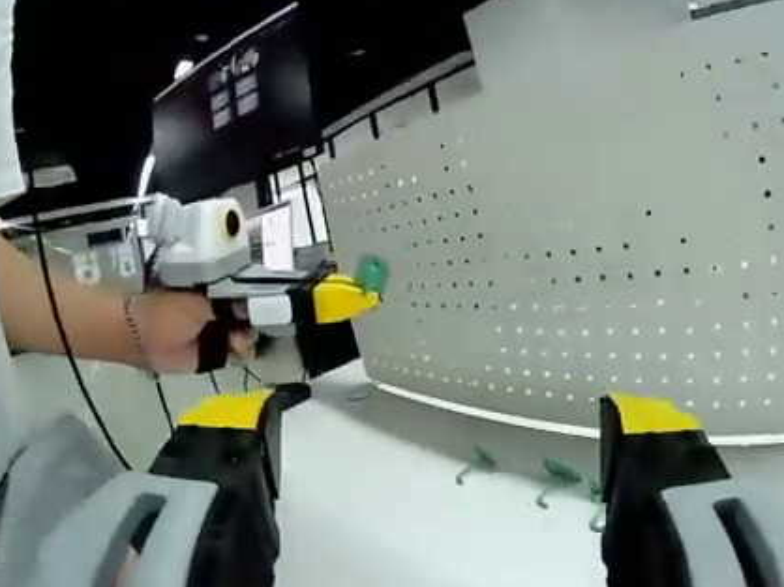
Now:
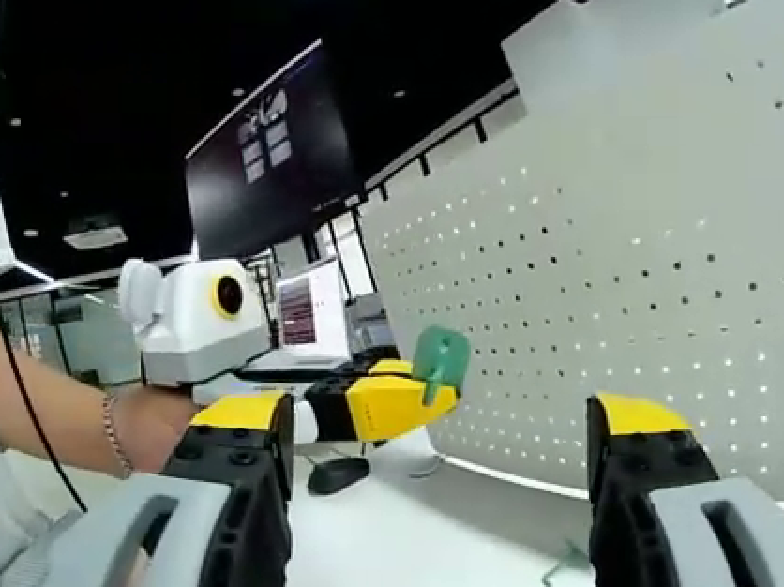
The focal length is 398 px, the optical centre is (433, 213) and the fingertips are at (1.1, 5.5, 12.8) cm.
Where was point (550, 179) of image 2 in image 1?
[498, 153]
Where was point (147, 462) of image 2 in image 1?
[162, 344]
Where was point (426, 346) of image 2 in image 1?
[363, 265]
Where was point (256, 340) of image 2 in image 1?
[244, 256]
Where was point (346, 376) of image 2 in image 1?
[310, 281]
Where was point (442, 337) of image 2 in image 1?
[373, 260]
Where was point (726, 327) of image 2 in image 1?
[648, 302]
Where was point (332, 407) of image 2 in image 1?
[303, 299]
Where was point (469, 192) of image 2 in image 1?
[421, 158]
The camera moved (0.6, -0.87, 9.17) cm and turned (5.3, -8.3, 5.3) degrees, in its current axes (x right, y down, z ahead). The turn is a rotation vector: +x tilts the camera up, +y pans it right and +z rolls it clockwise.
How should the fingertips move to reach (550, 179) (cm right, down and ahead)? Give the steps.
Same point in image 1: (498, 153)
Lens distortion: too large to triangulate
Depth ≈ 30.7 cm
Right of the camera ≈ 9.3 cm
Down from the camera ≈ -2.7 cm
From the fingertips = (right, down, depth) - fingertips = (9.3, -2.7, 30.7) - (1.1, 5.5, 12.8) = (8.2, -8.2, 17.9) cm
Would closing now pinch that exact spot? no
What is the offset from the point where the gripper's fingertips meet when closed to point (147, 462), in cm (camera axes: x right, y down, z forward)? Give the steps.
Same point in image 1: (162, 344)
Lens distortion: too large to triangulate
Depth ≈ 15.0 cm
Right of the camera ≈ -16.6 cm
Down from the camera ≈ 14.5 cm
From the fingertips = (right, down, depth) - fingertips = (-16.6, 14.5, 15.0) - (1.1, 5.5, 12.8) = (-17.7, 9.0, 2.2) cm
Would closing now pinch that exact spot? no
